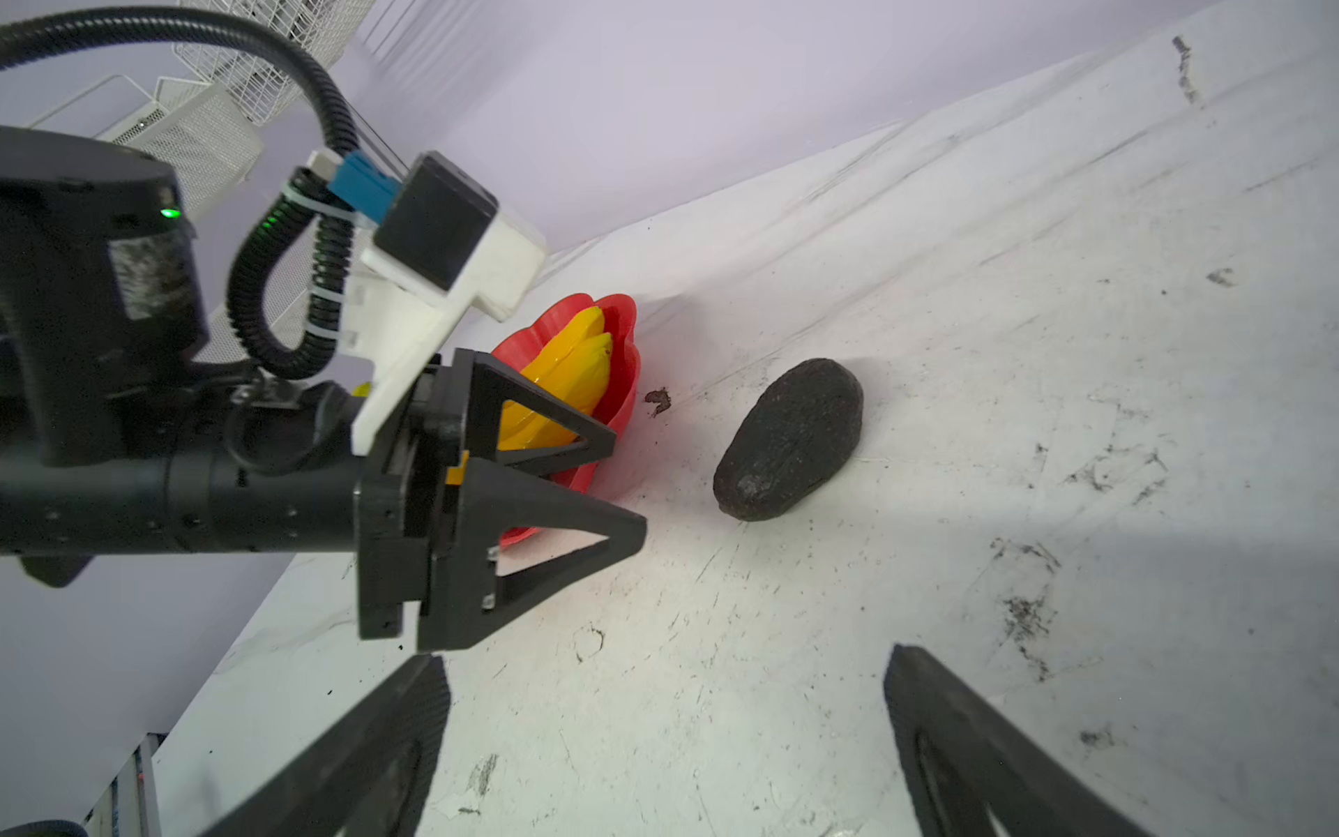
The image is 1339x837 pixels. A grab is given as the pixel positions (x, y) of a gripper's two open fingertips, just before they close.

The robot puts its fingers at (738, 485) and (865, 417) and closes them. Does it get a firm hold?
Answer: No

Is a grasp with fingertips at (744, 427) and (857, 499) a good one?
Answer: Yes

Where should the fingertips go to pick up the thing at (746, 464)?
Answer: [[713, 464], [805, 559]]

